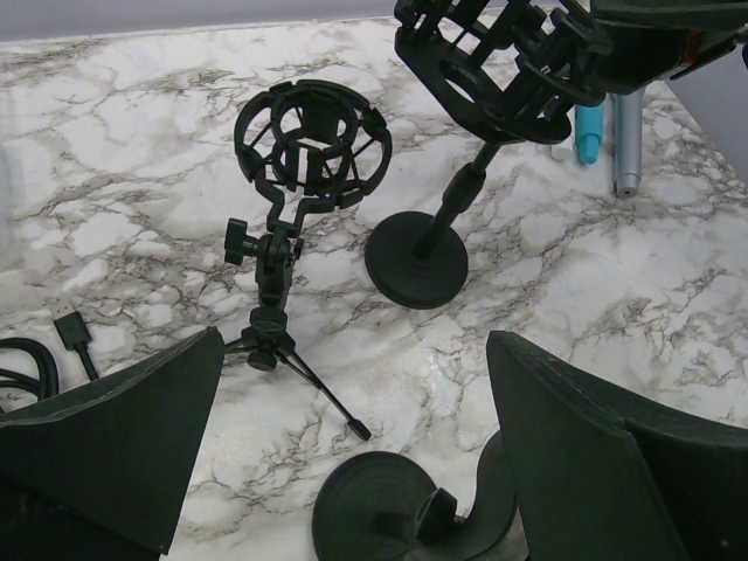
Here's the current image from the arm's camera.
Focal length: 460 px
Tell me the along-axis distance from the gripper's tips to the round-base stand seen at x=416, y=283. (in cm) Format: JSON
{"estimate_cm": 21.4}
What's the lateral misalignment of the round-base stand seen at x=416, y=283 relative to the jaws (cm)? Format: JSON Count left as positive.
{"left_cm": -4.6}
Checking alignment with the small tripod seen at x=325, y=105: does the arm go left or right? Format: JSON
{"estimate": "left"}
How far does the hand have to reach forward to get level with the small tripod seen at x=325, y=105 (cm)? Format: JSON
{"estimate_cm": 18.7}
